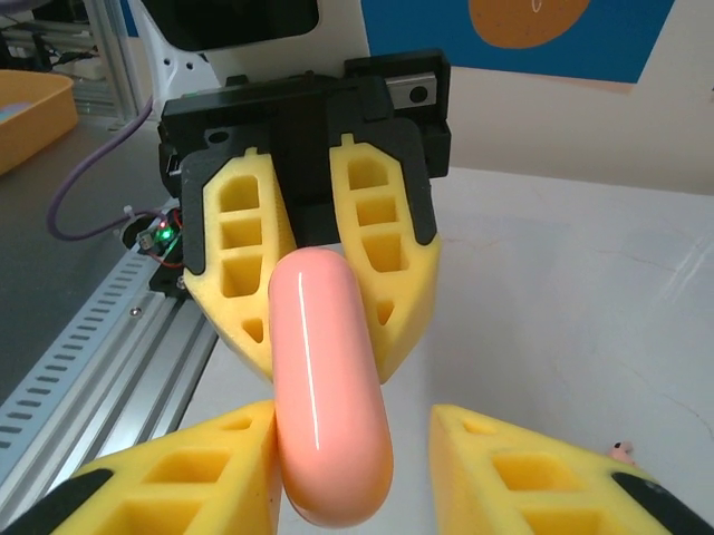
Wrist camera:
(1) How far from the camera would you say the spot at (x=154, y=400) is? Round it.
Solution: approx. 0.34 metres
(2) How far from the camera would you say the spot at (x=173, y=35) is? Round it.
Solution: approx. 0.11 metres
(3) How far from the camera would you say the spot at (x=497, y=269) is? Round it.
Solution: approx. 0.49 metres
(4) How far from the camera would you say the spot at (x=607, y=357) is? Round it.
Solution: approx. 0.40 metres
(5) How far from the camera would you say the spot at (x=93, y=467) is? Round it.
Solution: approx. 0.06 metres
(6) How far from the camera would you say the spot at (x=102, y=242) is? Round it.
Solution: approx. 0.48 metres
